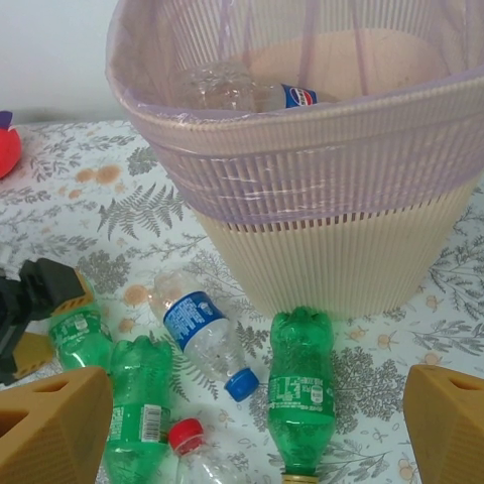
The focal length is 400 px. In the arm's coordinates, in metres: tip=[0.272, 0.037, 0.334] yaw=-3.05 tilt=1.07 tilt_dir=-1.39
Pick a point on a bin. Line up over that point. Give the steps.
Bin: pixel (335, 161)
Going straight down, the gripper lands at: (318, 480)
Offset right in the picture ≈ 0.033 m
Offset up in the picture ≈ 0.125 m
Picture right, in the arm's axes = (cos(yaw), sin(yaw)) = (cos(-3.05), sin(-3.05)) = (-0.996, -0.091)
Picture up, in the arm's axes = (-sin(yaw), cos(yaw)) = (0.091, -0.996)
Move = offset right × picture right + offset up × picture up = 0.033 × (-0.996, -0.091) + 0.125 × (0.091, -0.996) = (-0.021, -0.128) m
New position = tip + move = (0.272, 0.037) + (-0.021, -0.128) = (0.251, -0.091) m
Distance to move = √((-0.021)² + (-0.128)²) = 0.130 m
Lined up before moving (within 0.02 m)? 0.130 ≥ 0.02, so no
